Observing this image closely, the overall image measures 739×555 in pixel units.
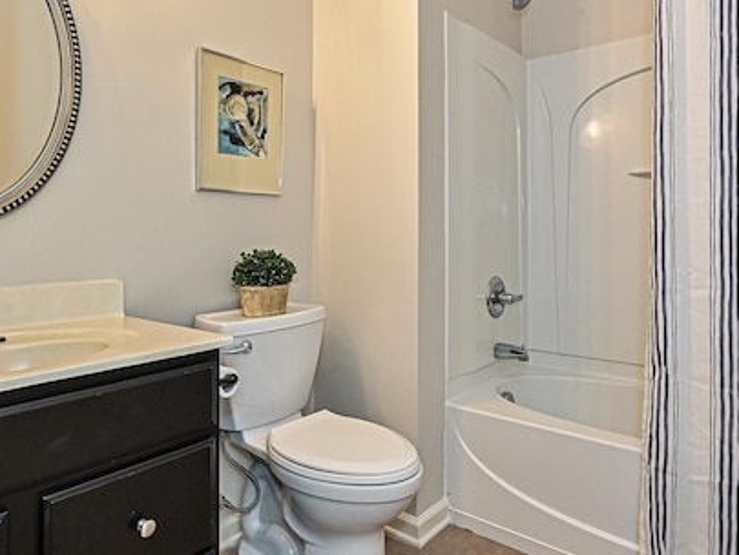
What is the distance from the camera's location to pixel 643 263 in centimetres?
231

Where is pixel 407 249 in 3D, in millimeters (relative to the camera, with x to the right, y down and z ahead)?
(132, -102, 1947)

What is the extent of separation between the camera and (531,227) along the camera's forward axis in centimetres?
263

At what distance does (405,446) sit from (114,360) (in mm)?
861

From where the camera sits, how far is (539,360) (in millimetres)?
2633

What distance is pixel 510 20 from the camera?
246 centimetres

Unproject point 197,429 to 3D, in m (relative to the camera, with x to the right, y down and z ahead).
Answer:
(-0.35, 0.31, 1.24)

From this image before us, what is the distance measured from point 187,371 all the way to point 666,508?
1.33m

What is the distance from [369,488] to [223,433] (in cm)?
55

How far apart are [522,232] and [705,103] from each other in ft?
3.91

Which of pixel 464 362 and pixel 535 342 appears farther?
pixel 535 342

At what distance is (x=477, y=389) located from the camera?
7.38 feet

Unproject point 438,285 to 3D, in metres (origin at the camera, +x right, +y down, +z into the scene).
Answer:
(0.25, 0.02, 2.04)

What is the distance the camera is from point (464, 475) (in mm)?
2088

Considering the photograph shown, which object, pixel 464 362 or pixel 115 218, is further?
pixel 464 362

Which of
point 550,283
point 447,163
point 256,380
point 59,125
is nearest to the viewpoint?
point 59,125

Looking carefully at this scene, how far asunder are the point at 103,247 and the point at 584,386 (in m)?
1.91

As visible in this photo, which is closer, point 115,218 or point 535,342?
point 115,218

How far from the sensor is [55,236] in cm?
149

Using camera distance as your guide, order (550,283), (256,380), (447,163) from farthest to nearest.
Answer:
(550,283) → (447,163) → (256,380)

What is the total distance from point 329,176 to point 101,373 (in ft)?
4.16

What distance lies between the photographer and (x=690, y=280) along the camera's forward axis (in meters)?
1.55

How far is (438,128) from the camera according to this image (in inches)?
78.2
